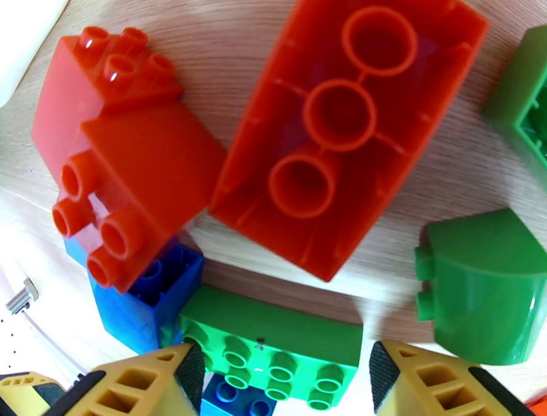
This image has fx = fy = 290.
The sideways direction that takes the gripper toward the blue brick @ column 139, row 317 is left.
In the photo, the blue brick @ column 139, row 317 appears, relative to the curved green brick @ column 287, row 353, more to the left.
